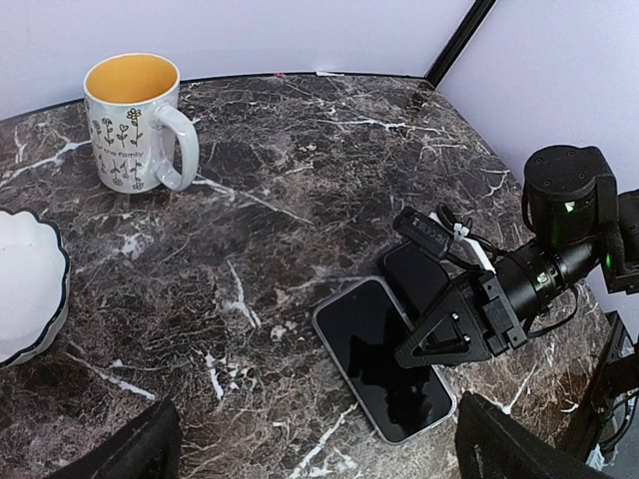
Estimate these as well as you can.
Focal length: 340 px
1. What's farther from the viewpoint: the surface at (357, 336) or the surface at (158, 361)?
The surface at (357, 336)
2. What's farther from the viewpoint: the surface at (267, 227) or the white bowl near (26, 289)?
The surface at (267, 227)
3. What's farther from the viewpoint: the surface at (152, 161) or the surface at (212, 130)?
The surface at (212, 130)
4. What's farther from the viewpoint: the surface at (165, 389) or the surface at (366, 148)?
The surface at (366, 148)
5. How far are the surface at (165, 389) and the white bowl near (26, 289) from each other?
0.153 m
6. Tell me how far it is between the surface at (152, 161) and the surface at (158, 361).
0.179 m
